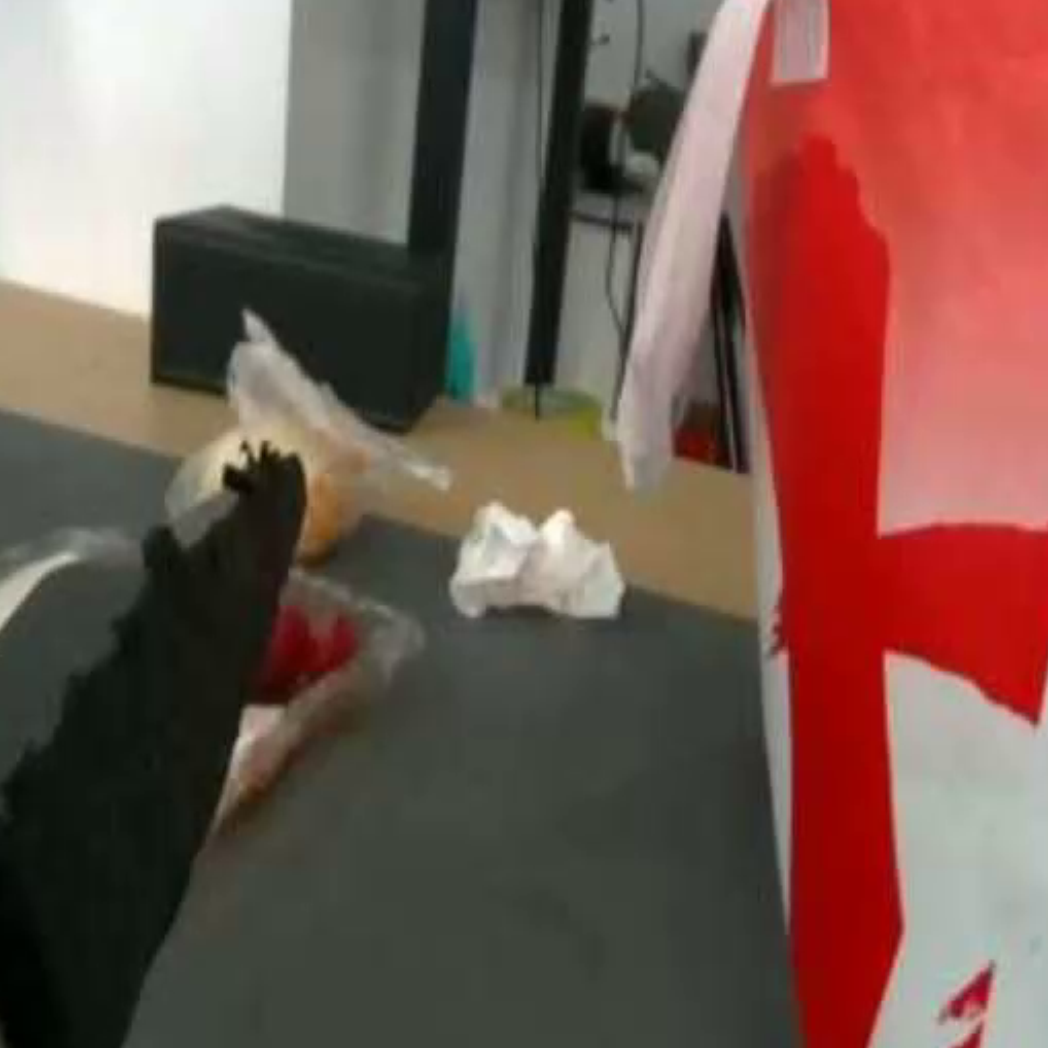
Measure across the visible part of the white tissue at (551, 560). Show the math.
Real span ≈ 8.9 cm
Edges: (460, 559), (616, 562)
Span in the image = √((616 − 460)² + (562 − 559)²) = 156 px
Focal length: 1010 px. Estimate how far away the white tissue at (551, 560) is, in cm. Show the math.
Depth = focal length × real span / span in the image = 1010 × 8.9 / 156 = 57.6 cm
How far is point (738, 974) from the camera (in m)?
0.35
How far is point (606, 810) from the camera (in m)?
0.42
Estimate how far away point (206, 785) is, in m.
0.10
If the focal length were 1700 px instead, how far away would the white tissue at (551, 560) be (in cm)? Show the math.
Depth = focal length × real span / span in the image = 1700 × 8.9 / 156 = 97.0 cm
